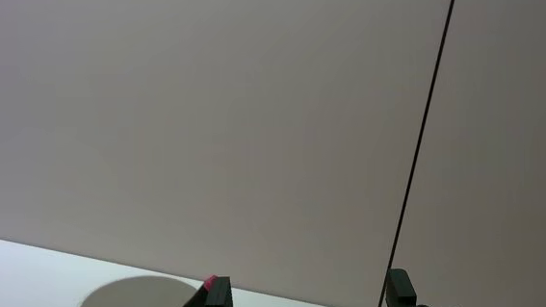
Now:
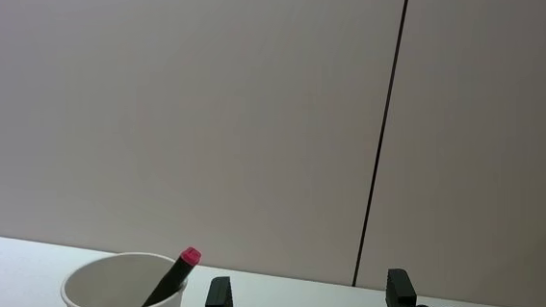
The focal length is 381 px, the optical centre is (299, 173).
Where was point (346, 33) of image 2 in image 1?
[381, 50]
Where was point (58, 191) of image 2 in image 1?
[77, 200]
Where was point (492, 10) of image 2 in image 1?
[540, 31]
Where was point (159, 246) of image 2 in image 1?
[176, 263]
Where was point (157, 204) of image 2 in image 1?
[176, 219]
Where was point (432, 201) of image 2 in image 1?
[466, 230]
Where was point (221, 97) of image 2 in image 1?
[249, 112]
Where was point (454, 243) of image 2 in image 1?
[487, 276]
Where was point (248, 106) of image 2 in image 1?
[276, 122]
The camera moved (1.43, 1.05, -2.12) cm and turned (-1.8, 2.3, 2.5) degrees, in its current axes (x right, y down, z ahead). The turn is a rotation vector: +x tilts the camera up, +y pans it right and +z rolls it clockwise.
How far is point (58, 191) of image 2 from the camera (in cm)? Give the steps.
Match in image 1: (77, 200)
Lens distortion: small
Corrected for the turn = (77, 200) rotated by (1.8, -2.3, -2.5) degrees = (58, 199)
Disparity in y = 199 - 191 = 8 px, too small to triangulate
Depth ≈ 52.0 cm
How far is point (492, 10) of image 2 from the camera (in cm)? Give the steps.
Match in image 1: (540, 31)
Lens distortion: small
Corrected for the turn = (540, 31) rotated by (1.8, -2.3, -2.5) degrees = (515, 11)
Disparity in x = 515 - 492 = 23 px
Pixels from centre = 515 - 299 = 216 px
Depth = (focal length * move right - pixels from centre * move ahead) / disparity = (381 * 1.43 - 216 * (-2.12)) / 23 = (544.83 - (-457.92)) / 23 = 1002.75 / 23 = 43.6 cm
